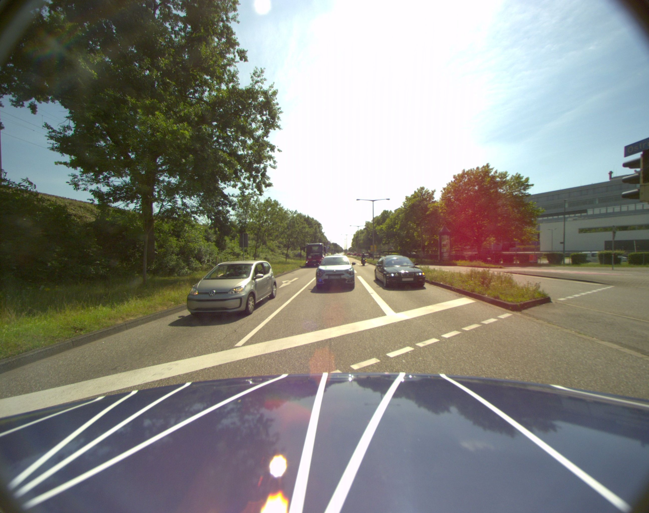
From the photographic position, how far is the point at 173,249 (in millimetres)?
18795

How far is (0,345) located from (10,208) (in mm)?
11010

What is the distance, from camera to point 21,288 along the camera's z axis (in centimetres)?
767

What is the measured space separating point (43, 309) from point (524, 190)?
47.9 metres

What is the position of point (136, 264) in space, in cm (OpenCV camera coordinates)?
(-1255, 34, 1507)

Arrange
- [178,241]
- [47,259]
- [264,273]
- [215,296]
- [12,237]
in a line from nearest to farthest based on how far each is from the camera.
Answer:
[215,296] < [264,273] < [47,259] < [12,237] < [178,241]

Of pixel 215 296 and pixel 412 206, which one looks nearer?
pixel 215 296

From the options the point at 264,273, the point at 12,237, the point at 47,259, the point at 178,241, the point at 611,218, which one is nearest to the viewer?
the point at 264,273

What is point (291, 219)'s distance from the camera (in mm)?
36342

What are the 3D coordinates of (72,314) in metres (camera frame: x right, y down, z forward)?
(-6.67, 1.45, 6.01)

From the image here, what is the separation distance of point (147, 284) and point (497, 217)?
41960 mm

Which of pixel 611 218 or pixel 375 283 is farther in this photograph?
pixel 611 218

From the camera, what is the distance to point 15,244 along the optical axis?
9286mm

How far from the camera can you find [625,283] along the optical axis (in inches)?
453

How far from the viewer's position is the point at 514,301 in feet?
20.8

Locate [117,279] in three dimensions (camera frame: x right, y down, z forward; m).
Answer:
(-10.87, 1.05, 11.89)

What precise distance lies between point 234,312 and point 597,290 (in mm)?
14556

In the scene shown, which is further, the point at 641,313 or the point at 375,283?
the point at 375,283

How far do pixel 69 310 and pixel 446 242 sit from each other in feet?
113

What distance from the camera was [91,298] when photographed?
795cm

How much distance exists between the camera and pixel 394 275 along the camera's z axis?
9905 millimetres

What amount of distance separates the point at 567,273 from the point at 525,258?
15.9 meters

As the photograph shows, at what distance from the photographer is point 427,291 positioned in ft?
31.0
